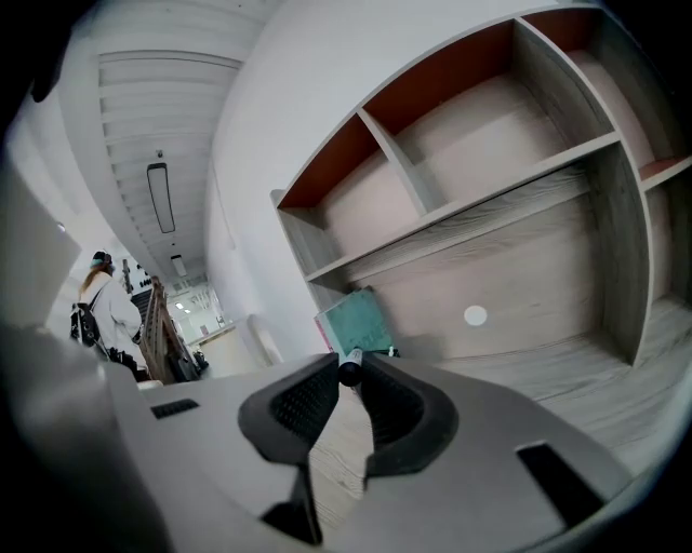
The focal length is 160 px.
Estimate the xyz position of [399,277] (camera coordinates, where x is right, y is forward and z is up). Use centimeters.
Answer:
(12.2, 38.7, -0.5)

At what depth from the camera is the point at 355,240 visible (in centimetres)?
43.9

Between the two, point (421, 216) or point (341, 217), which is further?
point (341, 217)

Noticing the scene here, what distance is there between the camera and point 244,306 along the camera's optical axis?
4.968ft

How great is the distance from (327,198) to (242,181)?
753 millimetres

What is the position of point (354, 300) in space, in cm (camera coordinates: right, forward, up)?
(1.2, 39.7, -6.3)

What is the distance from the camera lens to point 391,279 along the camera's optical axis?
0.402 meters

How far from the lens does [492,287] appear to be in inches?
10.35

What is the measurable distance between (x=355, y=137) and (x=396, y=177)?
0.397ft

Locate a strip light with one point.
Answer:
(160, 197)

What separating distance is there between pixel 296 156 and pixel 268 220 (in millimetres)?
343

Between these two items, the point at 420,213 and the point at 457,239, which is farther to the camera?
the point at 457,239

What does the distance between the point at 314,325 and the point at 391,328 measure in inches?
15.97

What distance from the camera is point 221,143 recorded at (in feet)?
3.116

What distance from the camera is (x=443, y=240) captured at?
0.293m

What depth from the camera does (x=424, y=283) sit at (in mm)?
352

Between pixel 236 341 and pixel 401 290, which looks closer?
pixel 401 290

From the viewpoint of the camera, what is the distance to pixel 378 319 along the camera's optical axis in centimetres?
43.8
